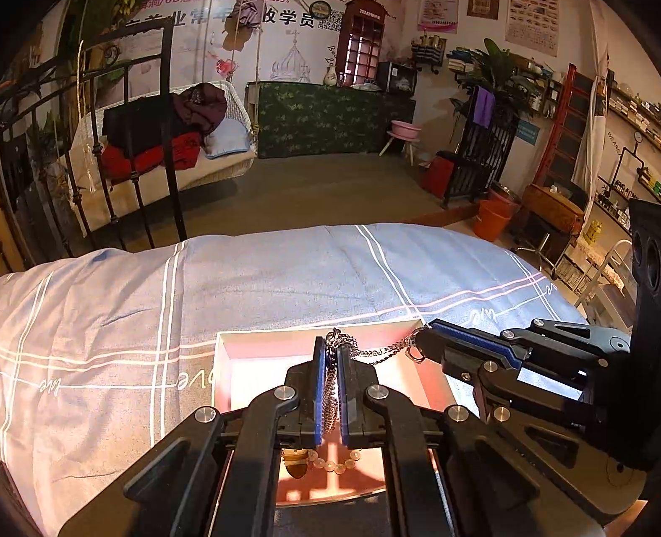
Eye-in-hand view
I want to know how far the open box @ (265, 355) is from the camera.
0.24m
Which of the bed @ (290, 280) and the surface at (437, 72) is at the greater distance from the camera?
The surface at (437, 72)
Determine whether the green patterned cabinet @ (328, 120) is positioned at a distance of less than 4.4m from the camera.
Yes
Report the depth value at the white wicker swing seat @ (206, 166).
1.13m
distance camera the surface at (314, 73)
2.20m
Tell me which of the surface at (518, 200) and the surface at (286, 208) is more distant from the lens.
The surface at (518, 200)
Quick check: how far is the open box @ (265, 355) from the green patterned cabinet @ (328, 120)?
2.52m
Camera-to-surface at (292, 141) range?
2.20m
